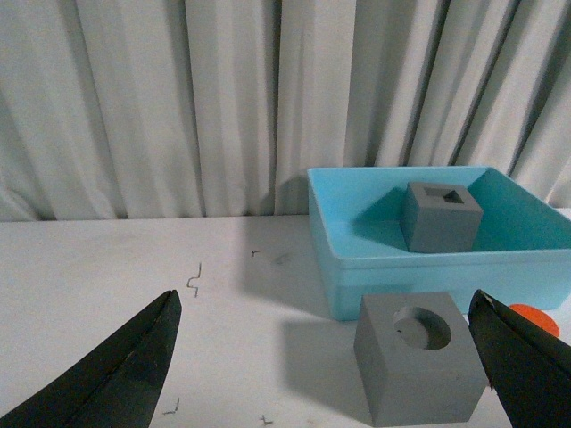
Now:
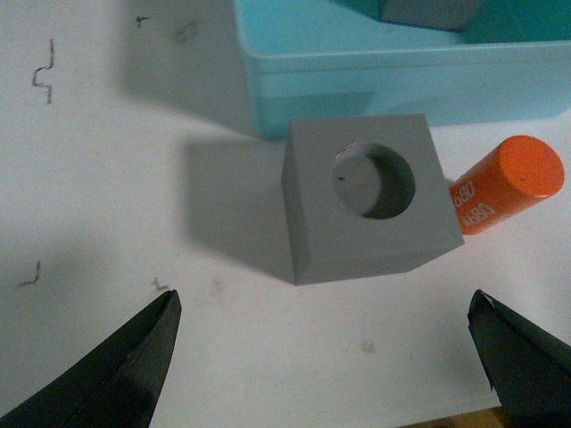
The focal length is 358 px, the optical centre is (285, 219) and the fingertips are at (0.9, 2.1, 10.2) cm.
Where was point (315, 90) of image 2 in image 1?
[376, 281]
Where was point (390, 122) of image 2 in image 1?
[426, 296]
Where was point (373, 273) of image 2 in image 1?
[437, 415]
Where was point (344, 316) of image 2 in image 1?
out of view
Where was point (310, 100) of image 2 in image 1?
[372, 288]
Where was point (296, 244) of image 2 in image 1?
[373, 382]
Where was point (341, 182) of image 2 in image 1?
[400, 333]
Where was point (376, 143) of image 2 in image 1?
[419, 307]
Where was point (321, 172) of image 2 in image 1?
[386, 322]
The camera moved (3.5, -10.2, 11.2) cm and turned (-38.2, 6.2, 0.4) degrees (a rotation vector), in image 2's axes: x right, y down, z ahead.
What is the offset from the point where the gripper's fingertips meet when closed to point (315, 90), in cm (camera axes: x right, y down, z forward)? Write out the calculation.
In image 1: (376, 281)
Lens distortion: small
Without the rotation = (376, 281) rotated by (38.2, -6.2, -0.4) degrees = (342, 26)
Parallax in y = 26 - 90 = -64 px
Pixels from centre = 26 - 219 = -193 px
Depth = (focal length * move down - pixels from centre * move ahead) / parallax = (358 * (-10.2) - (-193) * 11.2) / (-64) = (-3651.6 - (-2161.6)) / (-64) = -1490 / (-64) = 23.3 cm
Right of the camera = (x - centre x) * depth / focal length = (315 - 285) * 23.3 / 358 = 2.0 cm
Down from the camera = (y - centre y) * depth / focal length = (90 - 219) * 23.3 / 358 = -8.4 cm
From the fingertips = (right, down, depth) - fingertips = (2.0, -8.4, 23.3) - (0.9, 2.1, 10.2) = (1.1, -10.5, 13.1) cm
Would closing now pinch that exact spot? no
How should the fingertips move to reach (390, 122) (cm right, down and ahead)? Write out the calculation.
In image 1: (426, 296)
Lens distortion: small
Without the rotation = (426, 296) rotated by (38.2, -6.2, -0.4) degrees = (391, 44)
Parallax in y = 44 - 122 = -78 px
Pixels from centre = 44 - 219 = -175 px
Depth = (focal length * move down - pixels from centre * move ahead) / parallax = (358 * (-10.2) - (-175) * 11.2) / (-78) = (-3651.6 - (-1960)) / (-78) = -1691.6 / (-78) = 21.7 cm
Right of the camera = (x - centre x) * depth / focal length = (390 - 285) * 21.7 / 358 = 6.4 cm
Down from the camera = (y - centre y) * depth / focal length = (122 - 219) * 21.7 / 358 = -5.9 cm
From the fingertips = (right, down, depth) - fingertips = (6.4, -5.9, 21.7) - (0.9, 2.1, 10.2) = (5.5, -8.0, 11.5) cm
Would closing now pinch that exact spot? no
